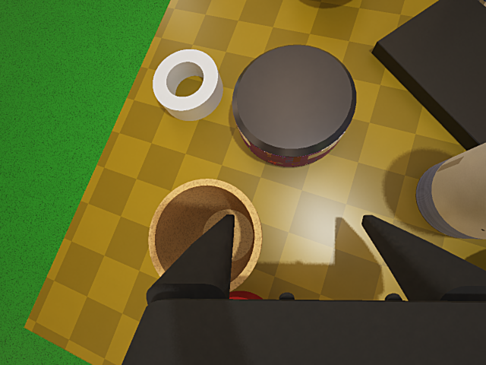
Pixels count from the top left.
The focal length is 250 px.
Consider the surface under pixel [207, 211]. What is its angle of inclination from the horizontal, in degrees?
80
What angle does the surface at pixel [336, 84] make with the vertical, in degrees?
90
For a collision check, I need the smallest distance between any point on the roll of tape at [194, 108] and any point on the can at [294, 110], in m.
0.019
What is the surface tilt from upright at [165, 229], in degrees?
3
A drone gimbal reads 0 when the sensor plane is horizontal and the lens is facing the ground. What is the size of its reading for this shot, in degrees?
14
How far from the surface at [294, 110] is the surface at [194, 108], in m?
0.079
